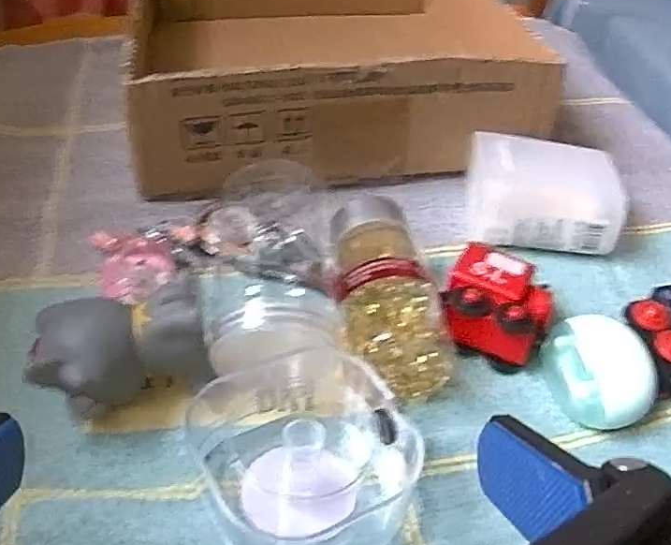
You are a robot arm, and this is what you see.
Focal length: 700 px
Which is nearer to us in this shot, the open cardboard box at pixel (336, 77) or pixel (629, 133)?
the open cardboard box at pixel (336, 77)

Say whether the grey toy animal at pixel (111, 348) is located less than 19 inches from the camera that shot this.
yes

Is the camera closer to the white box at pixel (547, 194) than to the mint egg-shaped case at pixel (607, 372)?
no

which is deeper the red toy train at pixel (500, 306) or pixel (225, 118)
pixel (225, 118)

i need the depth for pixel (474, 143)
15.4 inches

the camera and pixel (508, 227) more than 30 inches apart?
no

